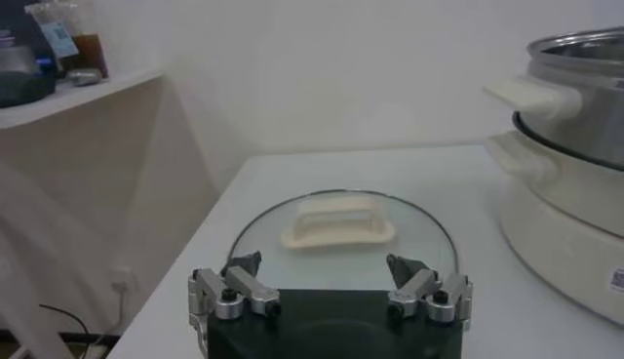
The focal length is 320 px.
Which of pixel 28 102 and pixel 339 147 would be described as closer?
pixel 28 102

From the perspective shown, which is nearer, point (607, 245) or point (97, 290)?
point (607, 245)

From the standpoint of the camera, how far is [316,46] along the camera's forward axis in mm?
604

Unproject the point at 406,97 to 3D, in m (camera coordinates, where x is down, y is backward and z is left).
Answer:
(-0.164, -0.625, -0.180)

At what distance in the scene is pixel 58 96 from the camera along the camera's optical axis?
1.570ft

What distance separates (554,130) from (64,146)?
965 millimetres

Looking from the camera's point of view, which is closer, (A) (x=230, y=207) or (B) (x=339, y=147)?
(A) (x=230, y=207)

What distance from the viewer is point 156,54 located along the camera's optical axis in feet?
2.133

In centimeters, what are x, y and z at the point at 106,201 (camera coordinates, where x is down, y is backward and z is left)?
(5.4, -84.3, 54.9)

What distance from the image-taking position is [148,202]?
0.826 metres

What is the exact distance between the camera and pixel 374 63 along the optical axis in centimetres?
60.5

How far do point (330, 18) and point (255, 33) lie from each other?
0.471 feet

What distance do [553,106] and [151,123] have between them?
73.3 centimetres

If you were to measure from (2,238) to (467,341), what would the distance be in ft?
4.060

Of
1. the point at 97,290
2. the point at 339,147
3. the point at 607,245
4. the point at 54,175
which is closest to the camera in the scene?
the point at 607,245

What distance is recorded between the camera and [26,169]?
2.712 feet

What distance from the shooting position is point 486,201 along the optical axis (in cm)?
47.0

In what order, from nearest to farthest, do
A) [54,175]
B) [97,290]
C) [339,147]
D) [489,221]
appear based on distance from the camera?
[489,221] → [339,147] → [54,175] → [97,290]

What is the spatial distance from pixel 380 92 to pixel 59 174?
2.709 feet

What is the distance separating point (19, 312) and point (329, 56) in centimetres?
114.2

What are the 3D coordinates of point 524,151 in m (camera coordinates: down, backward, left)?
(-0.028, -0.308, -0.203)

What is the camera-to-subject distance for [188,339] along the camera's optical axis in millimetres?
331

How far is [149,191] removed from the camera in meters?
0.811
